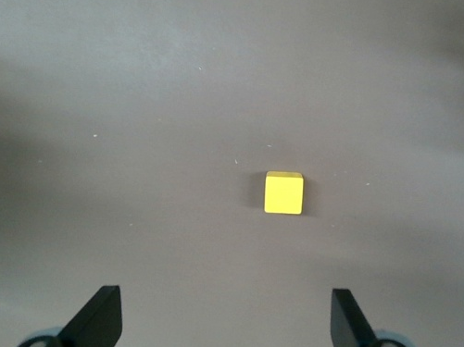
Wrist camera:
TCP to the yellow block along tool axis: 317 mm
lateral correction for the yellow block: right
